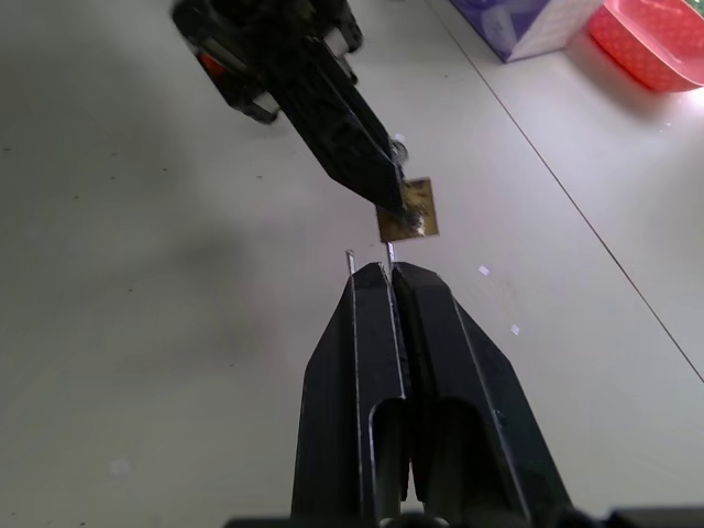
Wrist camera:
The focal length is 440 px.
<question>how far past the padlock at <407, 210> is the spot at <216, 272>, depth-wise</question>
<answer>39 millimeters.</answer>
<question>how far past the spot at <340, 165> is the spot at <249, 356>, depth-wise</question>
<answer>27 millimeters.</answer>
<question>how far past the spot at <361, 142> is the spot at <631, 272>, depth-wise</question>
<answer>143 millimeters.</answer>
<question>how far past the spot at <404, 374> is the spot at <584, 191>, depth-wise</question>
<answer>255 millimeters.</answer>
